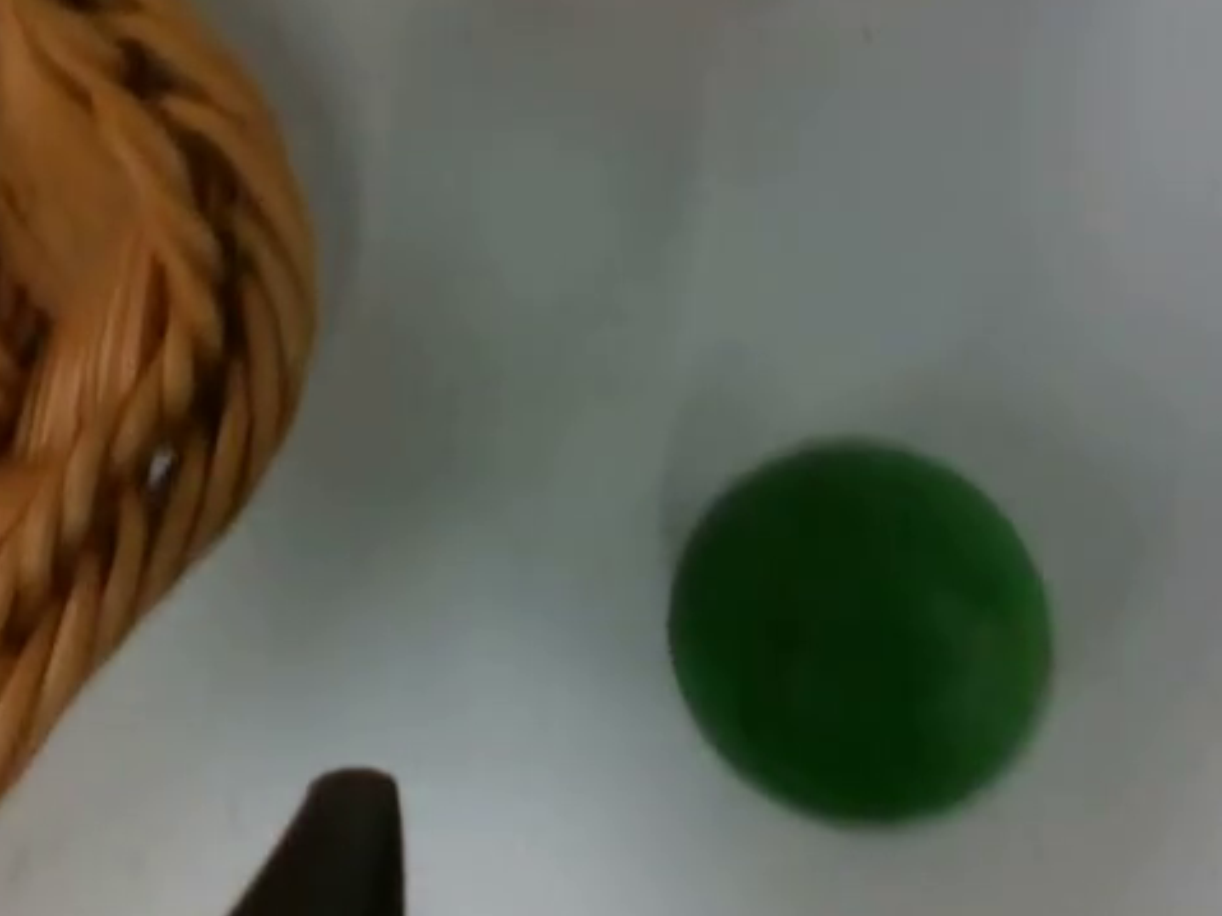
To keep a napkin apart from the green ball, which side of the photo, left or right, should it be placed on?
left

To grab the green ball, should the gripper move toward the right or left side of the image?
right

